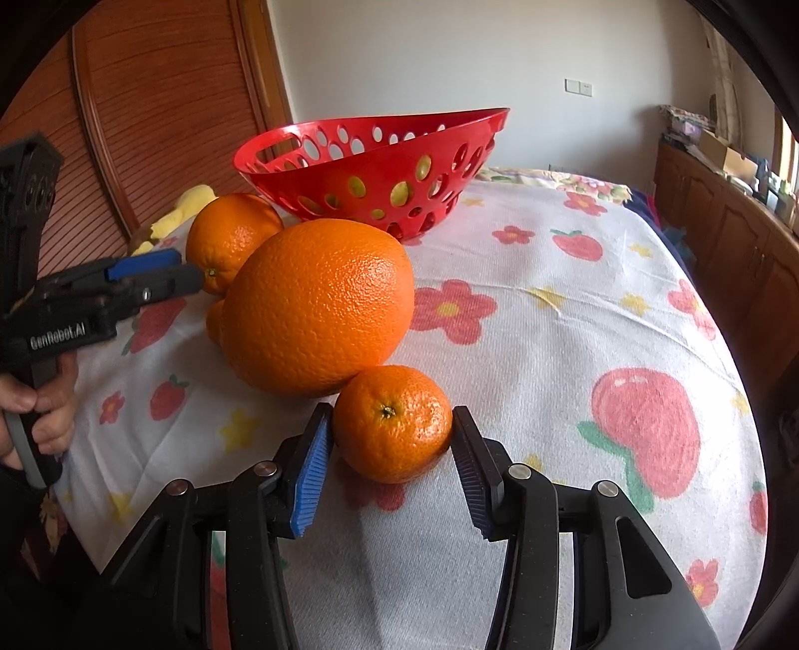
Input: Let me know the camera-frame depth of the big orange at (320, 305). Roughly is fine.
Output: 11 cm.
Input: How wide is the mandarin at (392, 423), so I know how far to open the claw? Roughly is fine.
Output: 4 cm.
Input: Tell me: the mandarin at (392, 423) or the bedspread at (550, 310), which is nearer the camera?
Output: The mandarin.
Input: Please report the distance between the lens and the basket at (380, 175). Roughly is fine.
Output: 16 cm.
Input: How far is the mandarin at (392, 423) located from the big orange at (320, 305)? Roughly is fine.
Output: 5 cm.
